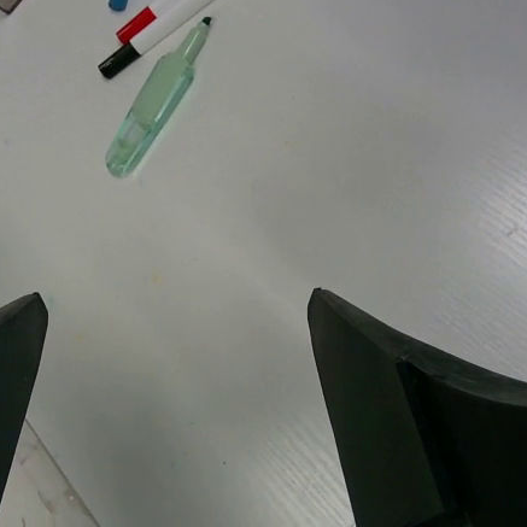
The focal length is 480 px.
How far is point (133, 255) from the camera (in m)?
0.314
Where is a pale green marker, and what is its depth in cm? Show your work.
Location: (170, 80)
Edge pixels: (112, 172), (209, 17)
Size in the image = √((209 - 112)² + (172 - 17)²) = 183 px
Actual size ≈ 11.9 cm
Depth = focal length · actual size / size in the image = 480 · 11.9 / 183 = 31.2 cm
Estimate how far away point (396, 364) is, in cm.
8.7
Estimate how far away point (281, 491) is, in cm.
25.5
